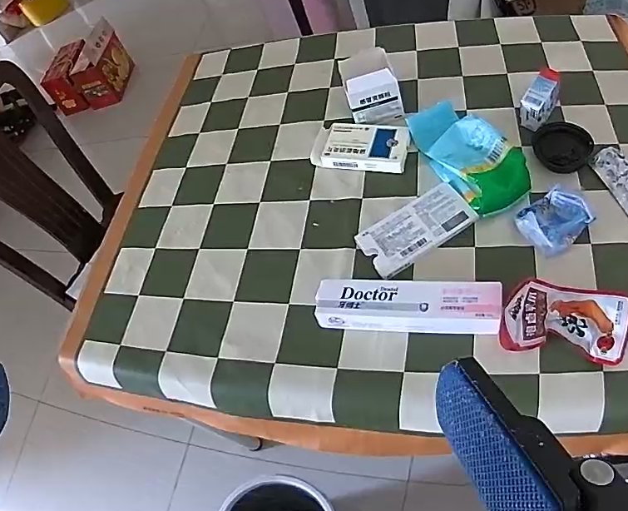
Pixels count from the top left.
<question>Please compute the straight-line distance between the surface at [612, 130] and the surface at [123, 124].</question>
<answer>Best guess: 206.8 cm.</answer>
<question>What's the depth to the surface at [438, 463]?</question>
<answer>About 113.1 cm.</answer>
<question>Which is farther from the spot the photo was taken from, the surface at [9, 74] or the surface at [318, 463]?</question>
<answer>It would be the surface at [318, 463].</answer>
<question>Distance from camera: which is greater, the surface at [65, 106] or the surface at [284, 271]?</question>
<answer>My answer is the surface at [65, 106].</answer>
